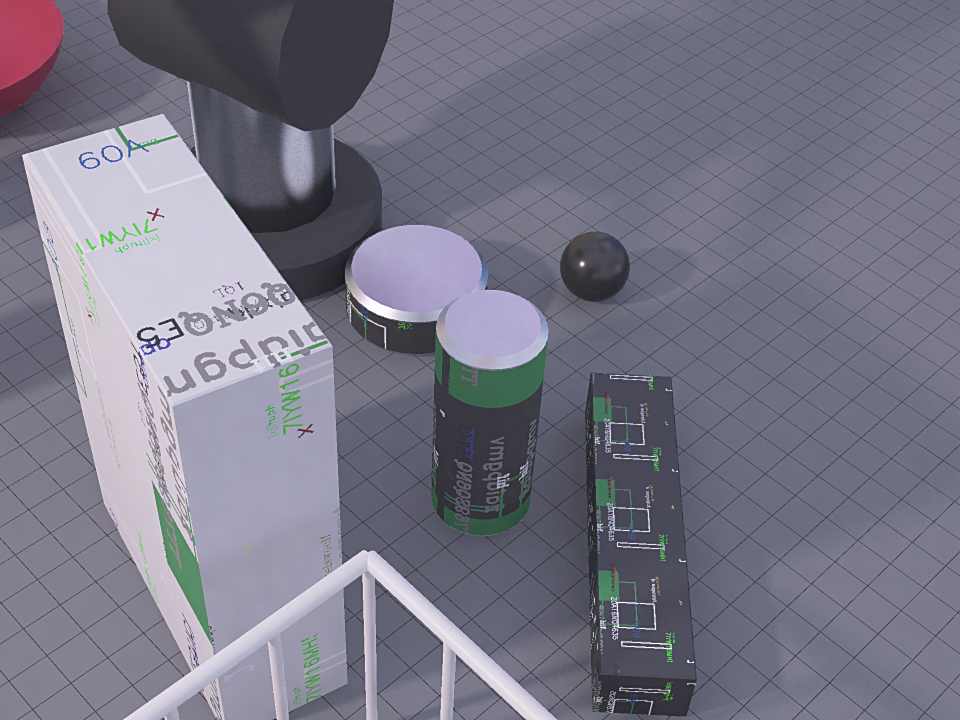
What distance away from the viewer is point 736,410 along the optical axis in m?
0.814

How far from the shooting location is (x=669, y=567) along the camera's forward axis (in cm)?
69.2

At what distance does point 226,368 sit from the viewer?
1.647 feet

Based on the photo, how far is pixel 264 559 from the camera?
0.576 m

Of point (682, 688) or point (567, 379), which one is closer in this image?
point (682, 688)

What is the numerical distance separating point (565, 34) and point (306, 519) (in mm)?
610

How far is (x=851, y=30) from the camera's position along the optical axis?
3.611 ft

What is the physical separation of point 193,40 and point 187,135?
0.229m

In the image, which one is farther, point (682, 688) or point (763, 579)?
point (763, 579)

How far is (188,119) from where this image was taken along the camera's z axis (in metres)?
0.984

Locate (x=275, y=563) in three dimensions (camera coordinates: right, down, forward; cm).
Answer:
(-8.4, 8.4, 58.2)

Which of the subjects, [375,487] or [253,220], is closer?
[375,487]

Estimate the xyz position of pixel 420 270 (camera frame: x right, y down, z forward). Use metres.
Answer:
(-0.035, -0.053, 0.834)

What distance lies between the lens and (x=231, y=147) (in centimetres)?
80.9

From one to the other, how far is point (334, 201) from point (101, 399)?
0.934 feet

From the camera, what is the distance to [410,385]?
81.7cm

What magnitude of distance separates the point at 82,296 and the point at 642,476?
0.997 ft

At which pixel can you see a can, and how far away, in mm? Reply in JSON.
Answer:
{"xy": [486, 410], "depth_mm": 668}
